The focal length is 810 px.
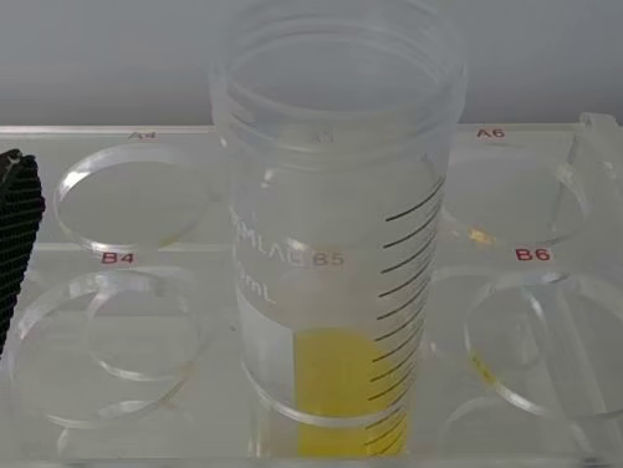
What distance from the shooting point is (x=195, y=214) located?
0.786 feet

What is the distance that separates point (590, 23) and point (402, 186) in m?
0.221

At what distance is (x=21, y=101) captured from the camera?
293mm

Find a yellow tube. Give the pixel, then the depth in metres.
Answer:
[341,290], 0.106 metres

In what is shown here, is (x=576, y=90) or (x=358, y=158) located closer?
(x=358, y=158)

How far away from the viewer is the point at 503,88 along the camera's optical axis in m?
0.303

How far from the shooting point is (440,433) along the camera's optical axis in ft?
0.621

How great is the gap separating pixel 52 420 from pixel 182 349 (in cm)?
3.5

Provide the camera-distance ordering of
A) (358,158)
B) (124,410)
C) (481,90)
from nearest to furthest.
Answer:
(358,158), (124,410), (481,90)

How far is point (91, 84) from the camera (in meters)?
0.290

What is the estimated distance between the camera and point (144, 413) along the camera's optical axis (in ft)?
0.630

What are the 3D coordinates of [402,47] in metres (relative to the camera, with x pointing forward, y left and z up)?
(0.286, -0.032, 0.066)

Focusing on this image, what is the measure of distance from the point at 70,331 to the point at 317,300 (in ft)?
0.400

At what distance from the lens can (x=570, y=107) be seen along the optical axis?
1.023 feet

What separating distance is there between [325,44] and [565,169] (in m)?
0.129

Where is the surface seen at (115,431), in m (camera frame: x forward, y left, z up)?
(0.190, 0.046, -0.046)

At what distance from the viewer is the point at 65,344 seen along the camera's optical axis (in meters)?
0.207

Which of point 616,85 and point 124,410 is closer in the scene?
point 124,410
